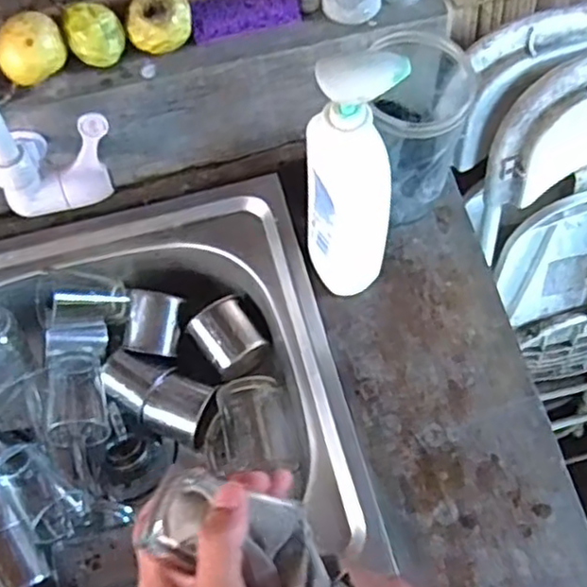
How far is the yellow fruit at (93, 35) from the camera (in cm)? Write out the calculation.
Edge pixels: (94, 0), (94, 68)
Physical size ≈ 5.8 cm
Apparent size = 68 - 0 = 68 px
Focal length ≈ 680 px
Distance from the camera = focal length · physical size / apparent size = 680 · 5.8 / 68 = 58.0 cm
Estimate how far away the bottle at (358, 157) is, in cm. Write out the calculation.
Edge pixels: (369, 49), (335, 295)
Physical size ≈ 19.5 cm
Apparent size = √((369 - 335)² + (295 - 49)²) = 248 px
Distance from the camera = focal length · physical size / apparent size = 680 · 19.5 / 248 = 53.5 cm
